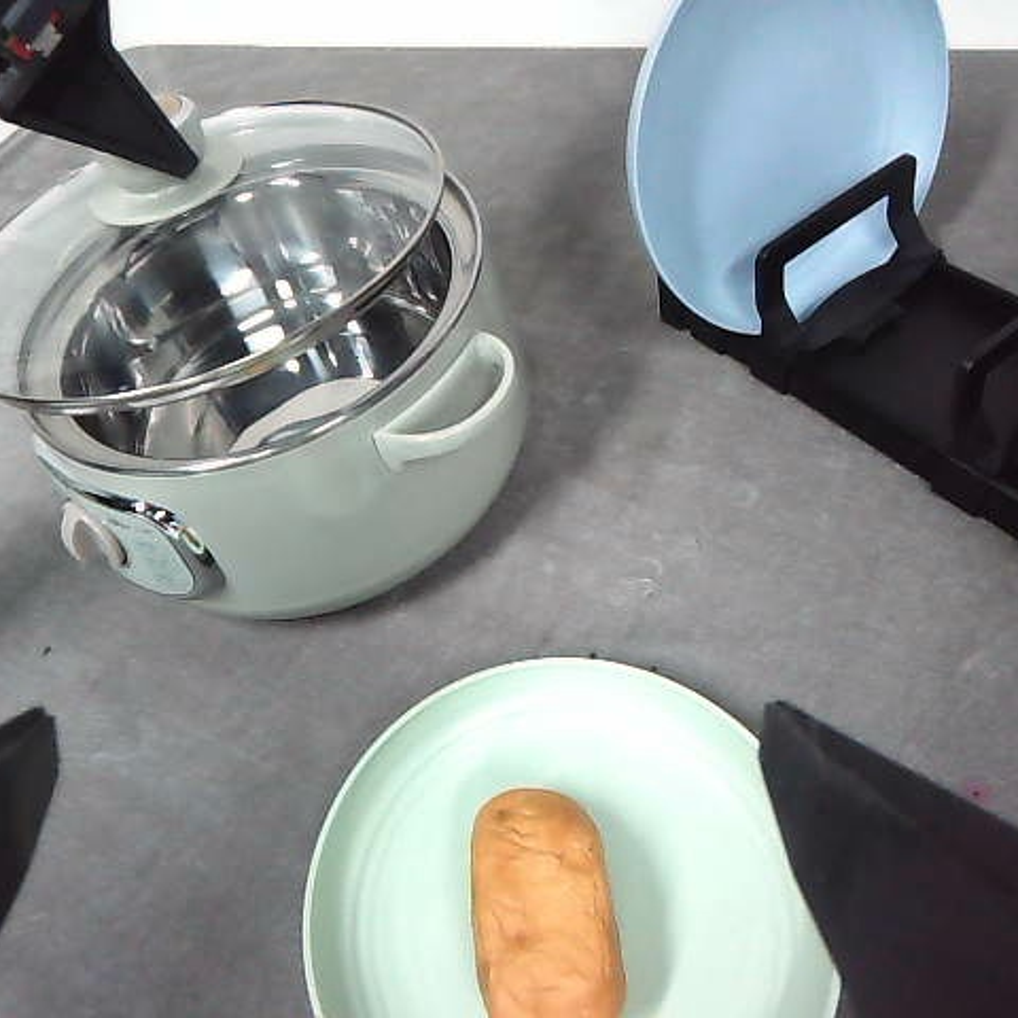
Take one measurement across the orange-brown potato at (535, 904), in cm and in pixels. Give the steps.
Actual size ≈ 4.8 cm
Opposite edges: (475, 907), (610, 901)
Apparent size = √((610 − 475)² + (907 − 901)²) = 135 px
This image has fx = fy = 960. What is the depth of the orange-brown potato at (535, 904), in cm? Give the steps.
Distance = focal length × actual size / apparent size = 960 × 4.8 / 135 = 34.1 cm
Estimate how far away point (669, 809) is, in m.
0.389
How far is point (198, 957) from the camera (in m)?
0.407
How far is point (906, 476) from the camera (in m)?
0.464
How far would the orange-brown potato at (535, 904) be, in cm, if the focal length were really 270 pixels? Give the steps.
Distance = focal length × actual size / apparent size = 270 × 4.8 / 135 = 9.6 cm
